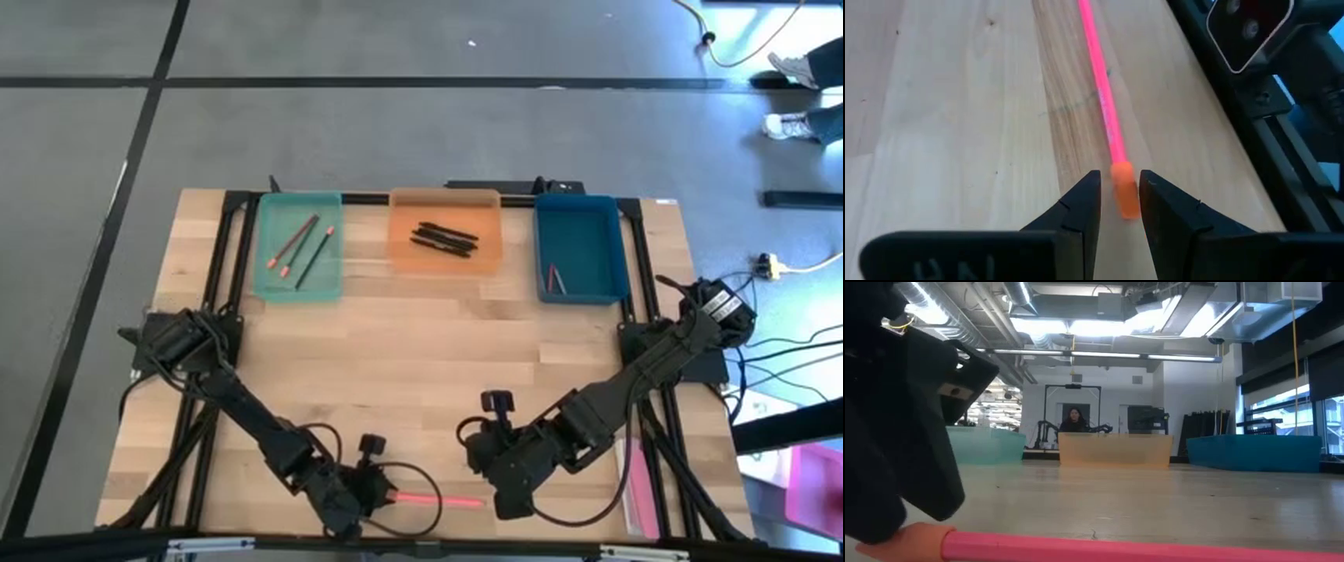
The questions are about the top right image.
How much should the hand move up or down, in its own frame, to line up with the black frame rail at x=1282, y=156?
7 mm up.
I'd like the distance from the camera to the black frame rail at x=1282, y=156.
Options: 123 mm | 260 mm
123 mm
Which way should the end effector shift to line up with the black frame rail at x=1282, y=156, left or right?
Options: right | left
right
